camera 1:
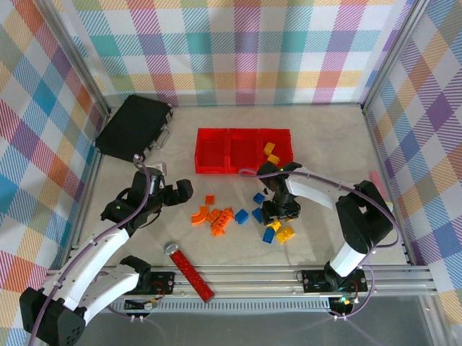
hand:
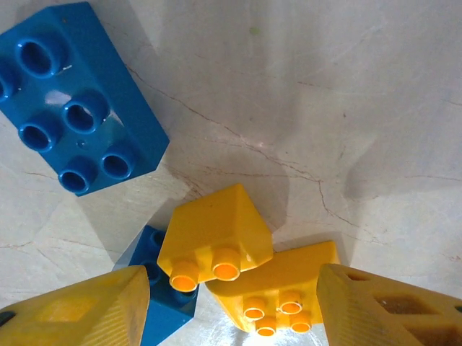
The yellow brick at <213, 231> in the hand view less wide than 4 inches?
yes
